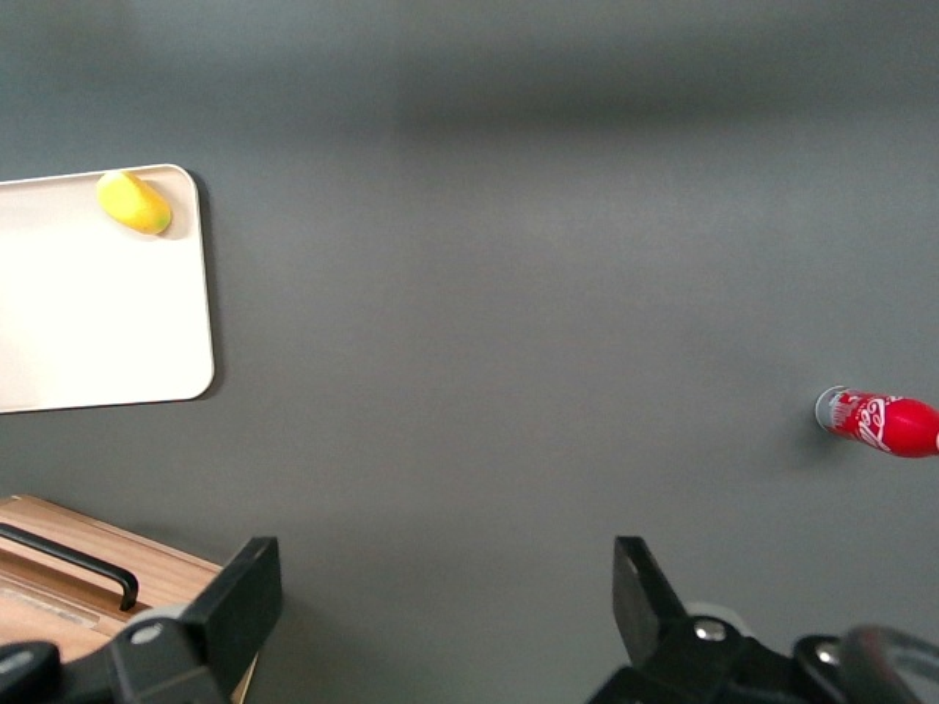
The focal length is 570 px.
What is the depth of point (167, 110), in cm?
63.7
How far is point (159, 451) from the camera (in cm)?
65.2
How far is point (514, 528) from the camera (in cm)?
62.4
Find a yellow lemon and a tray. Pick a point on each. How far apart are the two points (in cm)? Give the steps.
Yellow lemon: pixel (132, 201), depth ≈ 59.8 cm
Tray: pixel (103, 299), depth ≈ 65.0 cm
Gap in the image plane ≈ 12.0 cm
Depth gap = 65.0 − 59.8 = 5.2 cm
Distance = √(gap in the image plane² + depth gap²) = √(12.0² + 5.2²) = 13.1 cm
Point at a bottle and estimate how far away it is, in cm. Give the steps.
Pixel: (898, 426)
Edge pixels: (872, 446), (885, 395)
Size in pixels = √((885 − 872)² + (446 − 395)²) = 53 px
True size ≈ 4.8 cm
Depth = focal length × true size ÷ size in pixels = 570 × 4.8 ÷ 53 = 51.6 cm
